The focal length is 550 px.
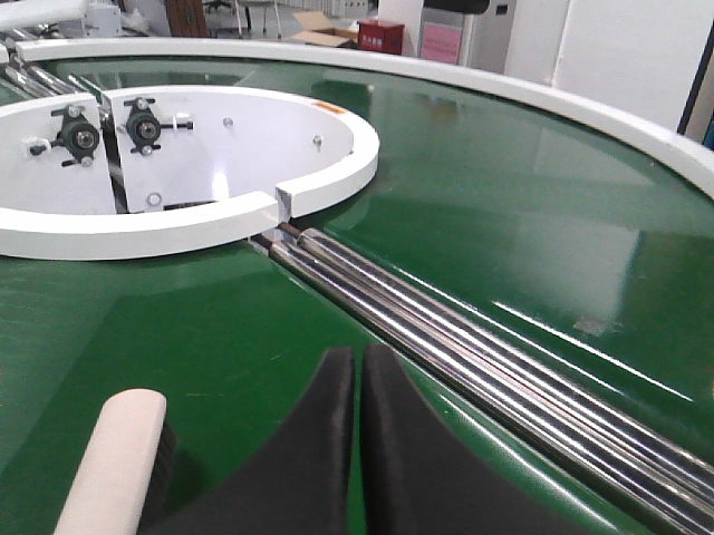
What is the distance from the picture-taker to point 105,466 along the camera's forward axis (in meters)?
0.290

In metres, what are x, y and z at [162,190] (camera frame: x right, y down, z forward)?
(-0.390, -0.122, 1.112)

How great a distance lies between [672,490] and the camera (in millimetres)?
366

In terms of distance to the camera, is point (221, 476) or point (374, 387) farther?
point (221, 476)

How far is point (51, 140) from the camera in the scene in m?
0.925

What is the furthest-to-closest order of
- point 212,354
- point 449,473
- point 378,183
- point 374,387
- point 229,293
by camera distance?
1. point 378,183
2. point 229,293
3. point 212,354
4. point 374,387
5. point 449,473

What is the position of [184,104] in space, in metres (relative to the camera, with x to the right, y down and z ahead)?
(-0.328, -0.280, 1.057)

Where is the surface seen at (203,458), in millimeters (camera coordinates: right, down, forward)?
(-101, 138, 368)

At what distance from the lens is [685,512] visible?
353 mm

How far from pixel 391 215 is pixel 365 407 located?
0.619 meters

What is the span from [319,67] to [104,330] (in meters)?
1.177

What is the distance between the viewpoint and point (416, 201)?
765 mm

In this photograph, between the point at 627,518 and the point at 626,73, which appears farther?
the point at 626,73

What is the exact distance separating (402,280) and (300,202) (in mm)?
170

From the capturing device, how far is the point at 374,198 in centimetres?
76.5

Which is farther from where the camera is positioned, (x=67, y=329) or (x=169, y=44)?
(x=169, y=44)

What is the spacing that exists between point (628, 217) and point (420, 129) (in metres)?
0.438

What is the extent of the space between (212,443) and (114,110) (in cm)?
79.8

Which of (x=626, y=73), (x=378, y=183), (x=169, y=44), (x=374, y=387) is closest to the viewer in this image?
(x=374, y=387)

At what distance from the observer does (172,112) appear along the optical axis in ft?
3.448

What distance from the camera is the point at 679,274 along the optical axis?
621 millimetres

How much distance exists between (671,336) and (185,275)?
470 millimetres

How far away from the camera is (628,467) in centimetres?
38.3
